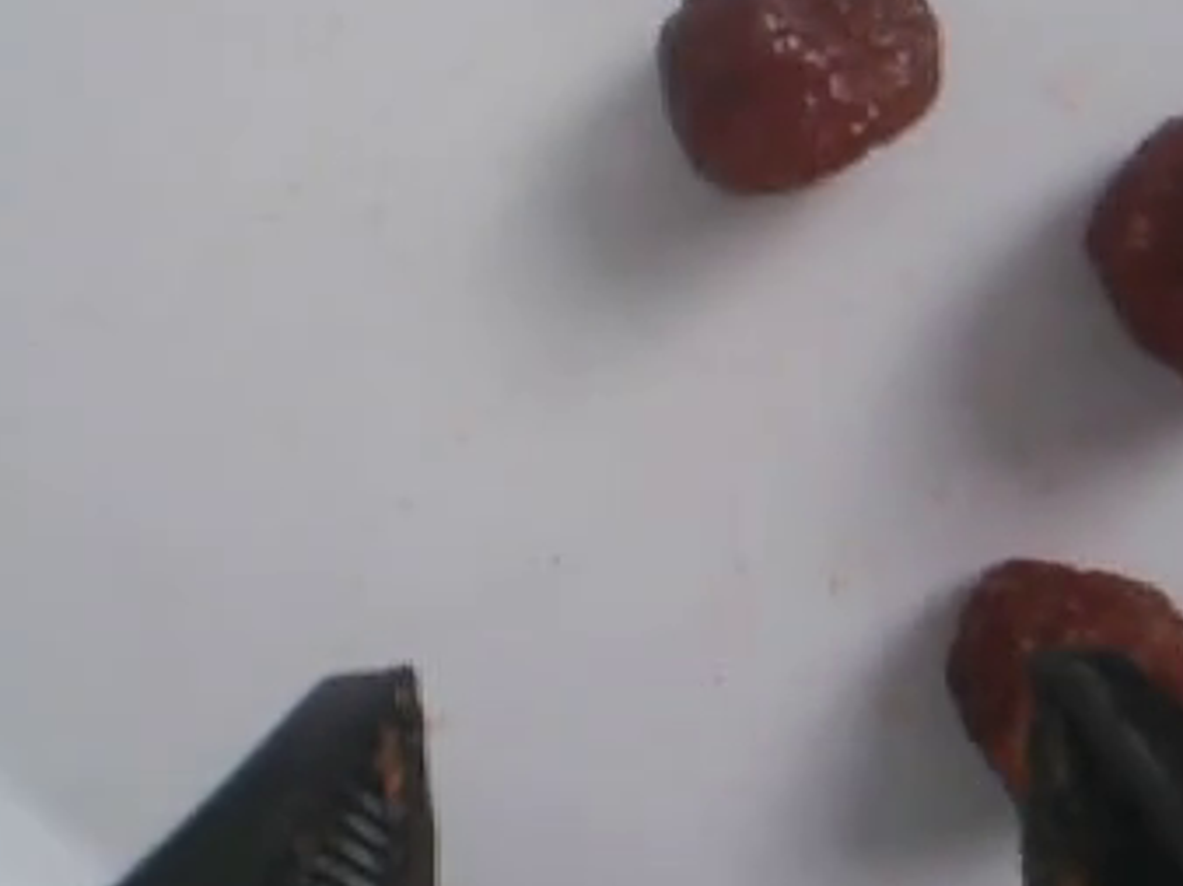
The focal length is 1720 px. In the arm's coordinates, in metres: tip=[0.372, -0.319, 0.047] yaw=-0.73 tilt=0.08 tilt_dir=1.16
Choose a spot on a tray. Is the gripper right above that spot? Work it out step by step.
Tray: pixel (159, 285)
Going straight down, the gripper lands at: (723, 467)
Error right in the image ≈ -0.058 m
Error up in the image ≈ 0.019 m
Image right, in the arm's axes = (cos(yaw), sin(yaw)) = (cos(-0.73), sin(-0.73)) = (0.745, -0.667)
Image up, in the arm's axes = (-sin(yaw), cos(yaw)) = (0.667, 0.745)
Move = error right × image right + error up × image up = -0.058 × (0.745, -0.667) + 0.019 × (0.667, 0.745) = (-0.031, 0.053) m
Goal = tip + move = (0.372, -0.319) + (-0.031, 0.053) = (0.341, -0.266) m
Length of the move = √((-0.031)² + 0.053²) = 0.061 m
Lined up (within 0.02 m)? 0.061 ≥ 0.02, so no
